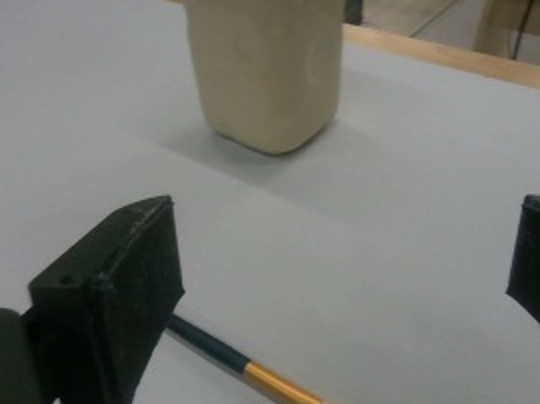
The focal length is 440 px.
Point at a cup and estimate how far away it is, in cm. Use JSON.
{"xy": [267, 67], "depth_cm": 24.9}
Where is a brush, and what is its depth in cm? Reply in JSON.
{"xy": [261, 379], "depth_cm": 18.1}
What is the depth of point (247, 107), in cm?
27.5
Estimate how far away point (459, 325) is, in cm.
20.6
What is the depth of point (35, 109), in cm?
34.8
